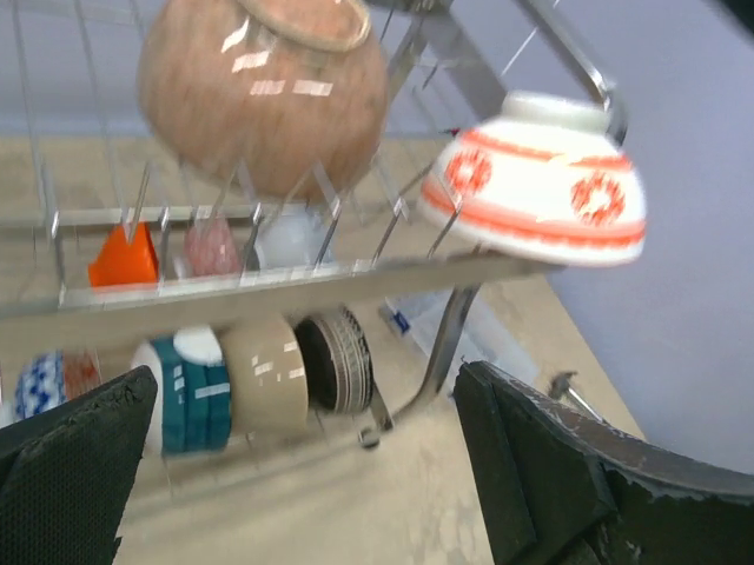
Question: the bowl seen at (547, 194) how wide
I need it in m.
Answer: That'd be about 0.060 meters.

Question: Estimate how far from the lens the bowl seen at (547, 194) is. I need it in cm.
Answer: It's 20.9 centimeters away.

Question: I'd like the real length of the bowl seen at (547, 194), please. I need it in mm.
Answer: Somewhere around 96 millimeters.

